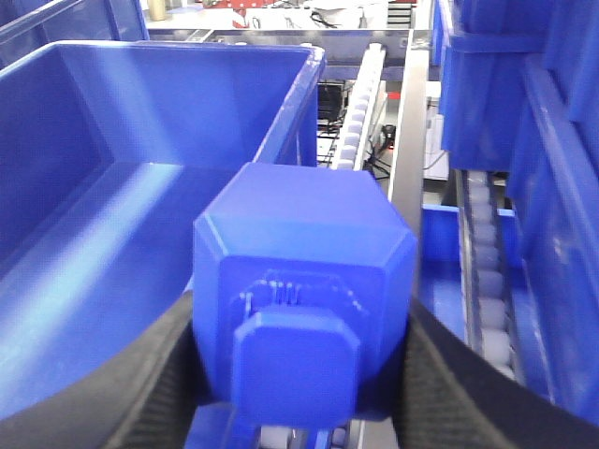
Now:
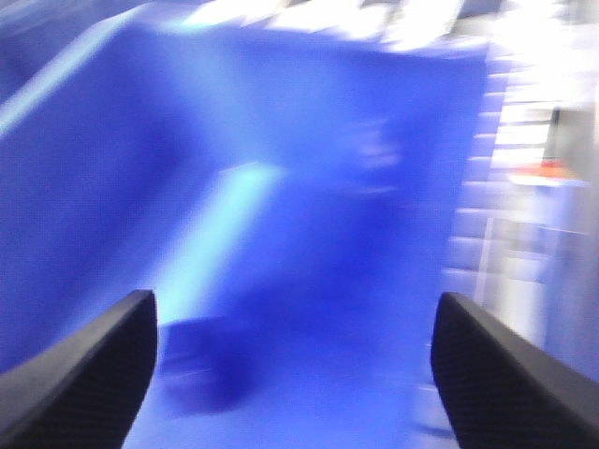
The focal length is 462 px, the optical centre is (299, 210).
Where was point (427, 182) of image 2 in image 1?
hidden
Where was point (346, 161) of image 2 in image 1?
[236, 141]
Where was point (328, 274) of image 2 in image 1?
hidden
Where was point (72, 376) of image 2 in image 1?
on the gripper
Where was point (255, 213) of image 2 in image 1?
[167, 190]
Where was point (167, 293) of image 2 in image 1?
[92, 245]
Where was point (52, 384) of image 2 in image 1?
on the gripper
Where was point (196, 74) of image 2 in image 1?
[117, 81]
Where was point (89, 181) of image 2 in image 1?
[28, 157]
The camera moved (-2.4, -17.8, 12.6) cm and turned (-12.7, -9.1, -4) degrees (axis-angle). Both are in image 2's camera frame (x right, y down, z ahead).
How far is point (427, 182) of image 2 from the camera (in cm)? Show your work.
Same point in image 1: hidden, so can't triangulate
Depth by eye ≈ 43.2 cm
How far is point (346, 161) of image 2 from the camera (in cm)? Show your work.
Same point in image 1: (236, 141)
Lens distortion: small
Without the rotation = (236, 141) rotated by (12.7, 9.1, 4) degrees = (317, 30)
Shift in y = 30 - 161 = -131 px
Pixels from centre = 30 - 210 = -180 px
Depth = (focal length * move down - pixels from centre * move ahead) / shift = (462 * (-17.8) - (-180) * 12.6) / (-131) = (-8223.6 - (-2268)) / (-131) = -5955.6 / (-131) = 45.5 cm
